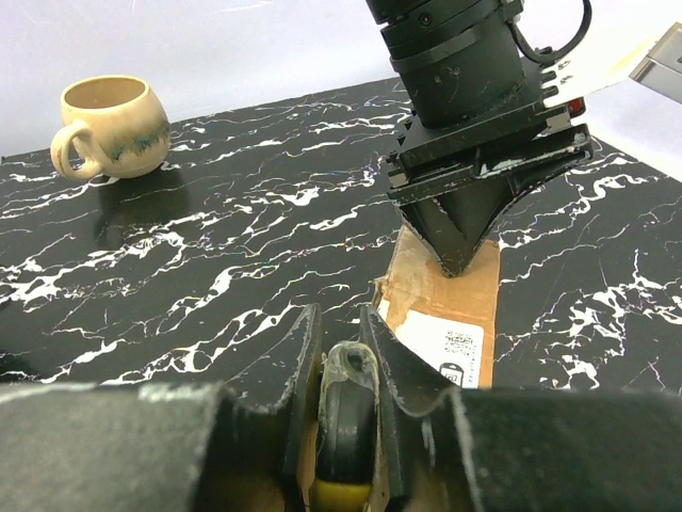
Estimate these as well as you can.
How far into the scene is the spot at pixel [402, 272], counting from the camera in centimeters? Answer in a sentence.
From the look of it, the spot at pixel [402, 272] is 27 cm from the camera.
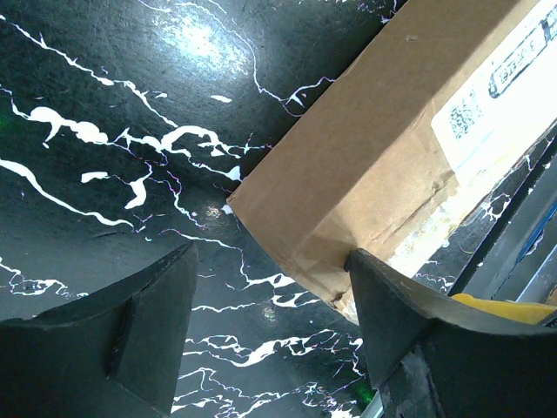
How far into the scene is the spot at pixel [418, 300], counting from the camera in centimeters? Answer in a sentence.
From the look of it, the spot at pixel [418, 300] is 9 cm from the camera.
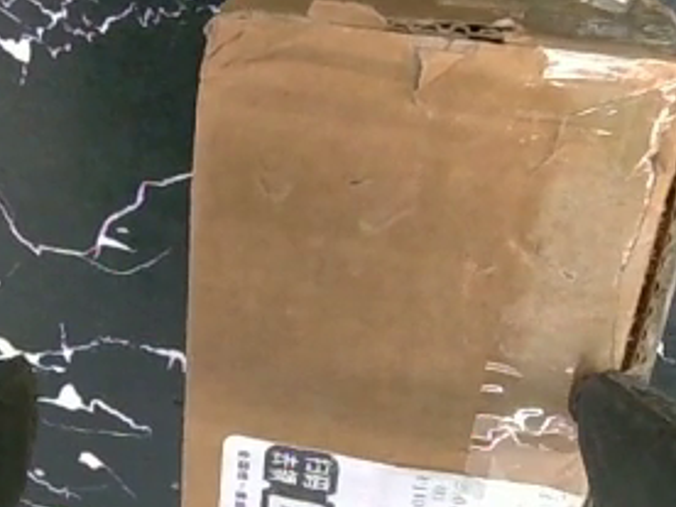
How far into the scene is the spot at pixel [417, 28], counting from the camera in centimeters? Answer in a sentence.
From the look of it, the spot at pixel [417, 28] is 14 cm from the camera.
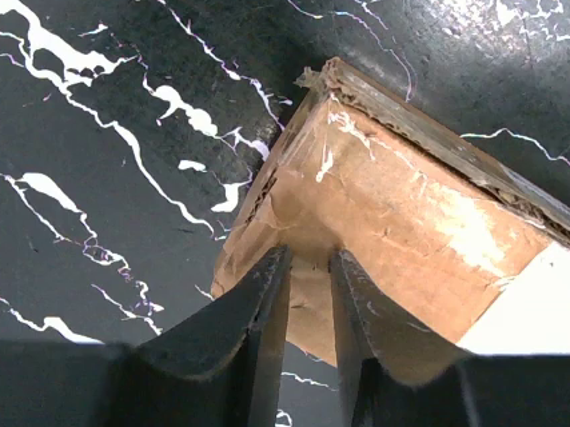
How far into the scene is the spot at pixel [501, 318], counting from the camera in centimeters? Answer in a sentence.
From the look of it, the spot at pixel [501, 318] is 15 cm from the camera.
